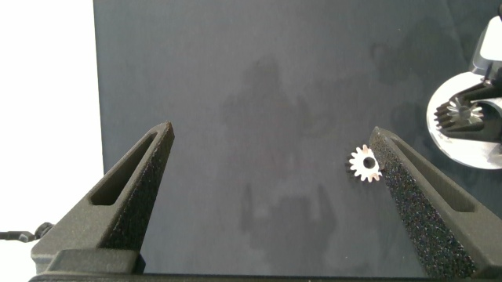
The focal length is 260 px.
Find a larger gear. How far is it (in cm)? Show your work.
Location: (363, 161)
Edges: (356, 149), (370, 181)
Apparent size = sqrt((370 - 356)^2 + (181 - 149)^2) = 35 px
Actual size ≈ 5.0 cm
Depth = focal length * actual size / apparent size = 260 * 5.0 / 35 = 37.1 cm
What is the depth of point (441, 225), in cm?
7.6
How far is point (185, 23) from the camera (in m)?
0.455
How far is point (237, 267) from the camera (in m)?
0.367
